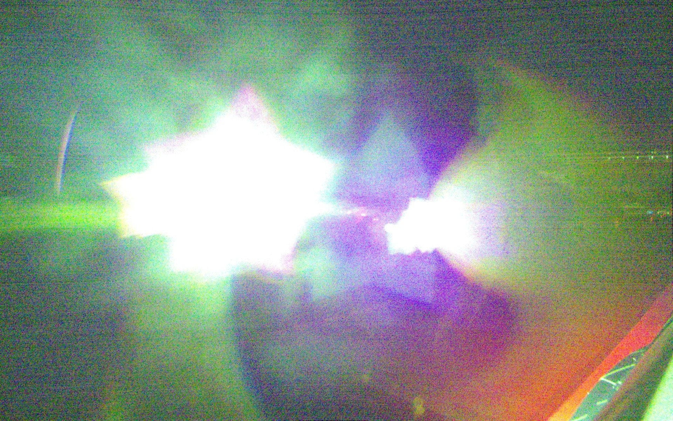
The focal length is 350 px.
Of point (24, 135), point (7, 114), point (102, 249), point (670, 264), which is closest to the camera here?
point (102, 249)

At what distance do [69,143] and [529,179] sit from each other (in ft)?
157

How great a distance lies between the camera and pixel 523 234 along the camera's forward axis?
19.1 metres

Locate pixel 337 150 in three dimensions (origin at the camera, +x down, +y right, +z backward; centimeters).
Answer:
(-646, 59, -4195)

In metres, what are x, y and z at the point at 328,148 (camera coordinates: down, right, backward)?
(-6.95, -0.45, -43.52)

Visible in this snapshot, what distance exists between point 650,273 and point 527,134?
1522 inches

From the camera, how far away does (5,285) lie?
6.06 m

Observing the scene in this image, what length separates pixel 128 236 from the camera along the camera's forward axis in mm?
9924

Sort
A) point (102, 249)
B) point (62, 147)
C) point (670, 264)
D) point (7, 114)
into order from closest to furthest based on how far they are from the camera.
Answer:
point (102, 249), point (670, 264), point (7, 114), point (62, 147)

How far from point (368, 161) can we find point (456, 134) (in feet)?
38.4

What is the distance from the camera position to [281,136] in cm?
5472

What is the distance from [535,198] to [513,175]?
7.80 m

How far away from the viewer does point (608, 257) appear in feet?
36.2

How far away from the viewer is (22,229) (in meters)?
8.90

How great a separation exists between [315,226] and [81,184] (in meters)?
31.8

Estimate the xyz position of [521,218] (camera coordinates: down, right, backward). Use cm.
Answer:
(94, 1504, -2769)

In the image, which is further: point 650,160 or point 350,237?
point 650,160

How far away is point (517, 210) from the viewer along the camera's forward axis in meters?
30.2

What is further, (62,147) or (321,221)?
(62,147)

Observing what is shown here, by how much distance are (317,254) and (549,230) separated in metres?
20.0

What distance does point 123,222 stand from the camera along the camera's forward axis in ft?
33.8

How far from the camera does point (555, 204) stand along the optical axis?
108 feet

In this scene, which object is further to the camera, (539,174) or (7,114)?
(539,174)
